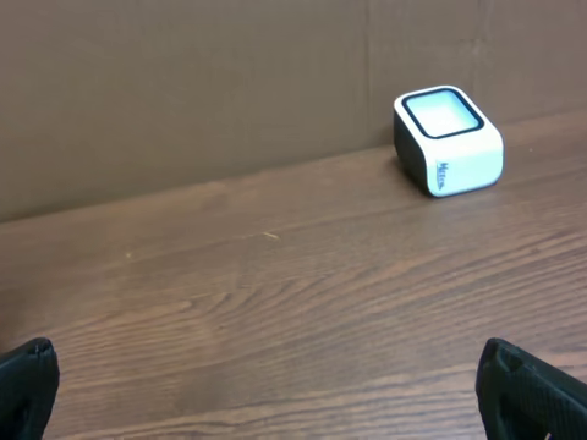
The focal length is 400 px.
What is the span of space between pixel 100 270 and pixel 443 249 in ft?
1.238

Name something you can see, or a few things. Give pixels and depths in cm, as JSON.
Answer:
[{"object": "scanner", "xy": [448, 139], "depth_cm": 45.5}, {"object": "cardboard wall", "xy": [175, 84], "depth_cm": 54.1}]

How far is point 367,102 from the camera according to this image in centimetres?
58.0

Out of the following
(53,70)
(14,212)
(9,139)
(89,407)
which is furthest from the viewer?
(14,212)

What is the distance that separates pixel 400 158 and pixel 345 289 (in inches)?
9.45

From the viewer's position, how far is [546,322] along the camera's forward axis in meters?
0.316

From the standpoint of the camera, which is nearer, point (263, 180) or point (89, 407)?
point (89, 407)

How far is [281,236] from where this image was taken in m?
0.458

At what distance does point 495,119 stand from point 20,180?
73.9 cm

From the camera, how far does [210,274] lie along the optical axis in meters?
0.418

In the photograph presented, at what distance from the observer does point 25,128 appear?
552 mm

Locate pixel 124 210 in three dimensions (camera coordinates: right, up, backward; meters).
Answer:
(-0.250, 0.014, -0.568)

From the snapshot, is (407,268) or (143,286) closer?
(407,268)

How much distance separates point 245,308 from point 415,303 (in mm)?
151

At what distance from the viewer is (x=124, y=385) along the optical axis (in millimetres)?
315

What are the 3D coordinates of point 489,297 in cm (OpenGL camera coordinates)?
(16.3, -6.5, -34.3)

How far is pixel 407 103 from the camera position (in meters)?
0.503

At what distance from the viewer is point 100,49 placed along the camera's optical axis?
508mm
